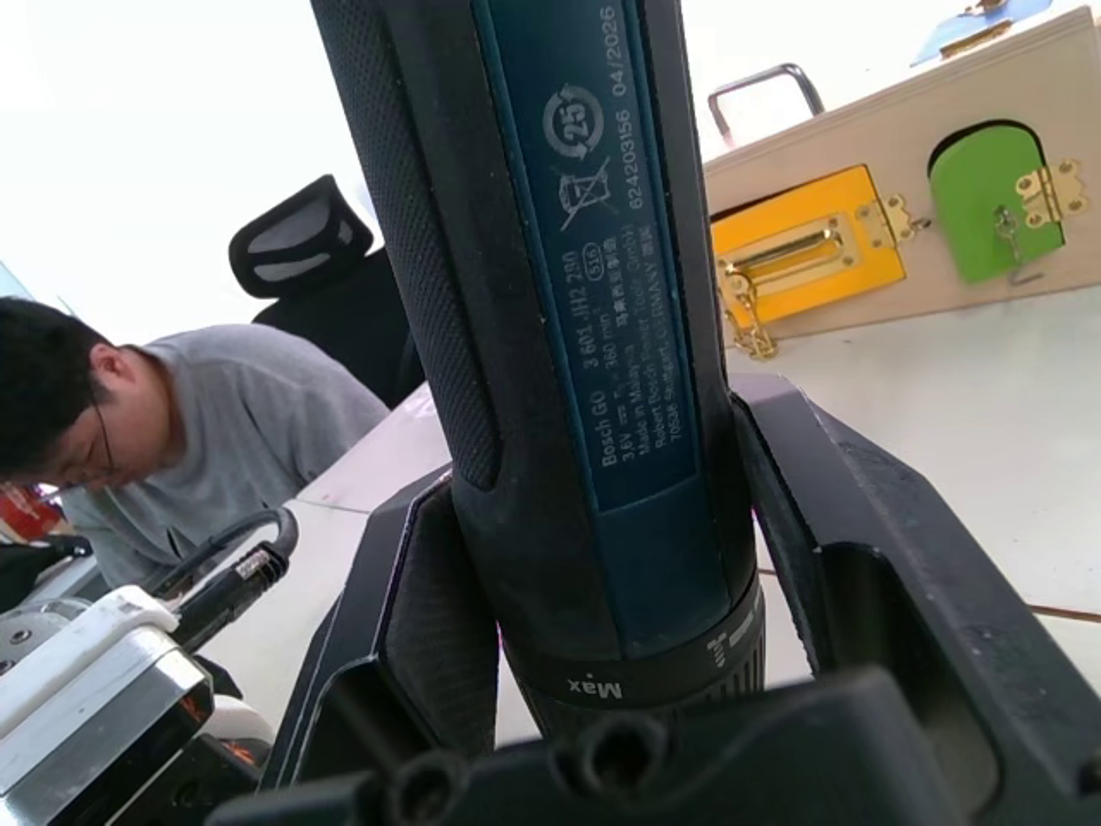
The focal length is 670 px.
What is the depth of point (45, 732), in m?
0.106
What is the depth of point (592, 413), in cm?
6.5
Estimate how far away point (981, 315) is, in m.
0.377
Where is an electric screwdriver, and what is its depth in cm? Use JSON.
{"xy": [528, 159], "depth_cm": 5.7}
